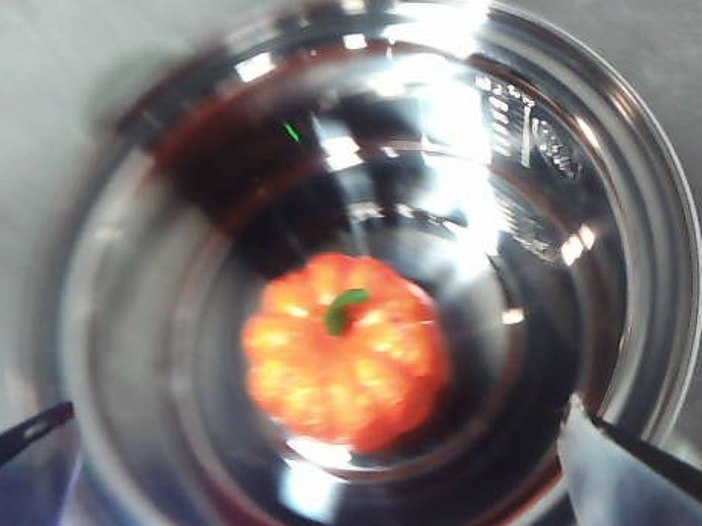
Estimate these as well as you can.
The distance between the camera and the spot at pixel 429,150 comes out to 32 cm.
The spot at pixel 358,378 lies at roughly 27 cm from the camera.
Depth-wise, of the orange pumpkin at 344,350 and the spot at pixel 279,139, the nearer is the orange pumpkin at 344,350.
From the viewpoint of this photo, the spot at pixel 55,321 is 27 cm away.
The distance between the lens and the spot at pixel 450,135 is 31 cm.
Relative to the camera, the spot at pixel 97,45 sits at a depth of 50 cm.
